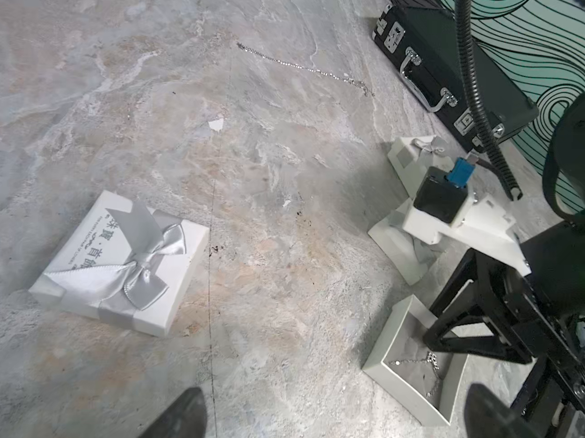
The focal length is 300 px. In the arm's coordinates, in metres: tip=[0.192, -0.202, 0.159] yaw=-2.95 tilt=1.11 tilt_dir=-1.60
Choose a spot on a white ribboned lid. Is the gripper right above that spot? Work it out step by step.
White ribboned lid: at (122, 258)
Spot straight below the gripper: (247, 421)
Error right in the image ≈ -0.098 m
Error up in the image ≈ 0.081 m
Image right, in the arm's axes = (cos(yaw), sin(yaw)) = (cos(-2.95), sin(-2.95)) = (-0.982, -0.190)
Image up, in the arm's axes = (-sin(yaw), cos(yaw)) = (0.190, -0.982)
Move = error right × image right + error up × image up = -0.098 × (-0.982, -0.190) + 0.081 × (0.190, -0.982) = (0.112, -0.061) m
Goal = tip + move = (0.192, -0.202) + (0.112, -0.061) = (0.304, -0.263) m
Length of the move = √(0.112² + (-0.061)²) = 0.128 m
Lined up (within 0.02 m)? 0.128 ≥ 0.02, so no
